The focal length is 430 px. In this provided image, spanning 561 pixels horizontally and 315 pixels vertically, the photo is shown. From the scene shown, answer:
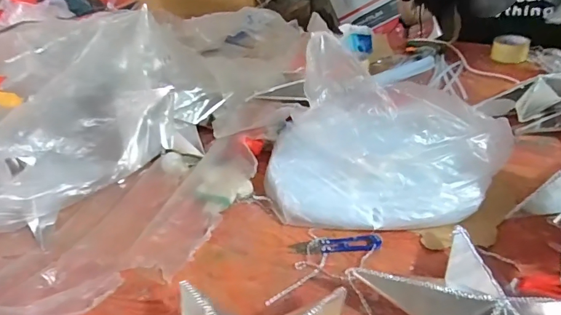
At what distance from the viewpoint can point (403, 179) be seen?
0.567 m

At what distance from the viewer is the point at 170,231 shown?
0.606m

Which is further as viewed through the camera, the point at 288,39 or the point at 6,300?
the point at 288,39

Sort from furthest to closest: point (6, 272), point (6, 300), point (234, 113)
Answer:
point (234, 113) → point (6, 272) → point (6, 300)

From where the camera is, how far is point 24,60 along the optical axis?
841 millimetres

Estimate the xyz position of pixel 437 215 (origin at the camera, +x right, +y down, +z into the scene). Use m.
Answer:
(0.205, 0.075, 0.556)

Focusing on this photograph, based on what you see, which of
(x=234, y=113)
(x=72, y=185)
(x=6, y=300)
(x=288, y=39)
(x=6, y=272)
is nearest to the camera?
(x=6, y=300)

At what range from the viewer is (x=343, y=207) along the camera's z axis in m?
0.582

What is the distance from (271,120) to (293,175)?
0.200 metres

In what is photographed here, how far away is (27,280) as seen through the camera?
0.546 m

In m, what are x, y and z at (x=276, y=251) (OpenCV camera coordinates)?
(-0.005, 0.127, 0.578)

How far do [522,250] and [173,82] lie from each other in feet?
1.924

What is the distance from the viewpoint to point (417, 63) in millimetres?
1180

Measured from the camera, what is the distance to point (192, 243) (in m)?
0.591

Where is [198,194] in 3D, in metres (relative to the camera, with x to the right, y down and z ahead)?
(-0.129, 0.058, 0.667)

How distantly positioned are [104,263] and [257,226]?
0.694 feet

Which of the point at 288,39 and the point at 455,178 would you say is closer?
the point at 455,178

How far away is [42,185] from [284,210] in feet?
1.164

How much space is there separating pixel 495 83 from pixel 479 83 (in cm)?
3.7

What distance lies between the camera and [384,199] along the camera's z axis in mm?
569

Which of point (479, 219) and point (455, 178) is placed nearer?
point (455, 178)

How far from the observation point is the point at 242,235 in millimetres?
610

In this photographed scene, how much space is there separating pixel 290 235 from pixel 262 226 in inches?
1.85
